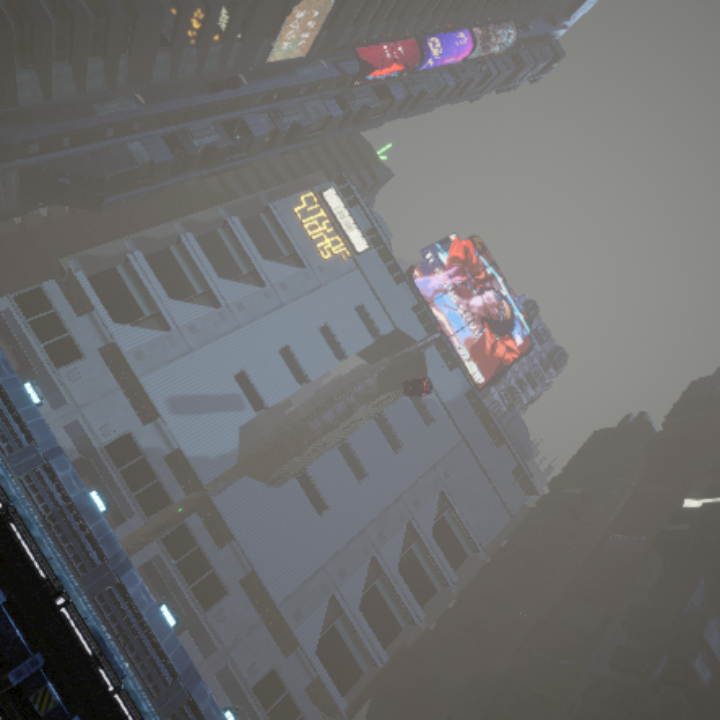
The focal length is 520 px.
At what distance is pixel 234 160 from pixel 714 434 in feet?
239

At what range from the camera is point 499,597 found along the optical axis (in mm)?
62865

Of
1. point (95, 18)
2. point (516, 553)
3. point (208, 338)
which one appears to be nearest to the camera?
point (95, 18)

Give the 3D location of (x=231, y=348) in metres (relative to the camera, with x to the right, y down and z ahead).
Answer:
(-13.76, -1.27, 55.21)

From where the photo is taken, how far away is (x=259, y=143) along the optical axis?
59.8 m

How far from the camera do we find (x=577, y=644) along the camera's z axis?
52.7 meters

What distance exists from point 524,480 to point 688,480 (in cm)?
2000

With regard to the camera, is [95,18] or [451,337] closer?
[95,18]

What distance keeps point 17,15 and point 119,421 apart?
32.9 metres

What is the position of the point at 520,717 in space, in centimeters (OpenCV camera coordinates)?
(1378, 3070, 4598)

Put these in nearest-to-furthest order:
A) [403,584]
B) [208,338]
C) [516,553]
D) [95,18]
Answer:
[95,18] < [208,338] < [403,584] < [516,553]

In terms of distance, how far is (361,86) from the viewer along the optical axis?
222 ft

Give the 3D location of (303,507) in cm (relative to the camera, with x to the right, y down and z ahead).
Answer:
(-599, 1531, 5446)

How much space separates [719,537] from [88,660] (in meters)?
53.7

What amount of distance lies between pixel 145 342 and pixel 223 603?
2585 cm

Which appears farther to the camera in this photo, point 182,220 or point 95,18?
point 182,220

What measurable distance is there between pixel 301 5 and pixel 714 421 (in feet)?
247

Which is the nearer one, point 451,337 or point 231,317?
point 231,317

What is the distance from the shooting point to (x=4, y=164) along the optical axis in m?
43.4

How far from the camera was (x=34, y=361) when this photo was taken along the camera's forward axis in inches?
1806

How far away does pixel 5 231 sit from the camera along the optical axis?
60325mm

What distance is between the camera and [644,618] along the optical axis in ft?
154

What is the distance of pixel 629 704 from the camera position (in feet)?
132
